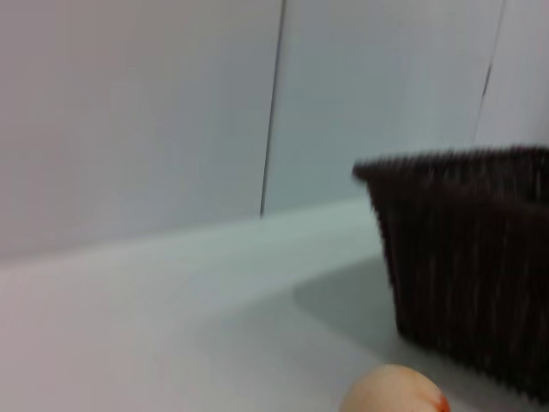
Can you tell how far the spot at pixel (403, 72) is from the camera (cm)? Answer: About 71.7 centimeters.
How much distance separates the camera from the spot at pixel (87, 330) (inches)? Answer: 15.3 inches from the camera.
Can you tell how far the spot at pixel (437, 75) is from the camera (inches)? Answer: Close to 30.3 inches.
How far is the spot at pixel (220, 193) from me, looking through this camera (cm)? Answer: I'd say 59.5 centimeters.
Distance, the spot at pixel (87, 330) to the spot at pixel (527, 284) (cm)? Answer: Looks like 30.8 centimeters.
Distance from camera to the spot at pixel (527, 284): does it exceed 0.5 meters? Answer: no
